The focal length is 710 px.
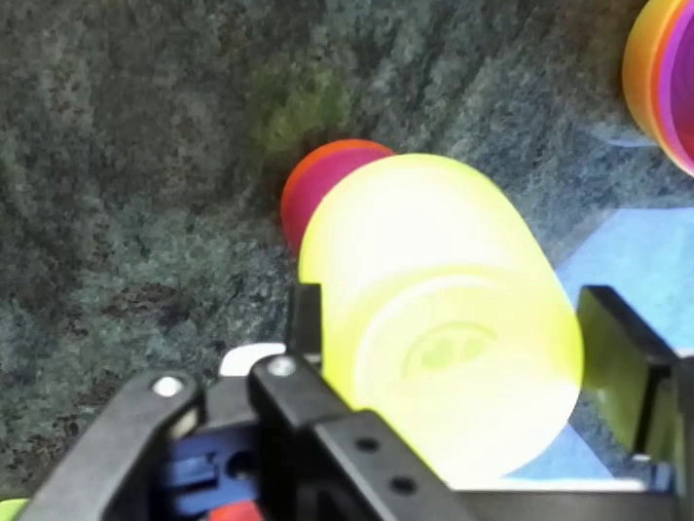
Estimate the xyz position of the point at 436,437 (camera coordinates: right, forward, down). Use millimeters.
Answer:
(20, 161, 40)

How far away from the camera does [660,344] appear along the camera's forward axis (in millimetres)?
137

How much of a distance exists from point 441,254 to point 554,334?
30 millimetres

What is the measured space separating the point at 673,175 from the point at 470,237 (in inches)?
12.17

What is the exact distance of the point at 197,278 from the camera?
38.9 cm

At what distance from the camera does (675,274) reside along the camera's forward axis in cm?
44.6

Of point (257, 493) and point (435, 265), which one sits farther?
point (435, 265)

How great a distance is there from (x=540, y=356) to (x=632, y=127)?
29.0 centimetres

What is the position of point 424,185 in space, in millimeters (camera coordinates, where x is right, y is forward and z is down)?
(21, 193, -20)

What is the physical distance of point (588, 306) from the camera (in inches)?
6.27

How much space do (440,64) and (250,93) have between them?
9.9cm

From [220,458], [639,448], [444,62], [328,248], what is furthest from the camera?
[444,62]

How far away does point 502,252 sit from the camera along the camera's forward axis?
15.8 cm

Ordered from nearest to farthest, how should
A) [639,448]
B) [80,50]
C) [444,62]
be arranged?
[639,448], [80,50], [444,62]

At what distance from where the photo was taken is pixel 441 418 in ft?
0.53

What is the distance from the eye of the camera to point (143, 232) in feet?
1.23

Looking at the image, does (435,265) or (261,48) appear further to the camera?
(261,48)

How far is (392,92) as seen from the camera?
0.37 metres

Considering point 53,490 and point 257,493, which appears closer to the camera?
point 53,490

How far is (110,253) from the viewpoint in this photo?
37.5 centimetres

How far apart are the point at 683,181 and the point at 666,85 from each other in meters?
0.11

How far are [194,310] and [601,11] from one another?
270 mm

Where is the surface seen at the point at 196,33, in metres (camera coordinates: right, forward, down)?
(-0.074, 0.344, -0.111)
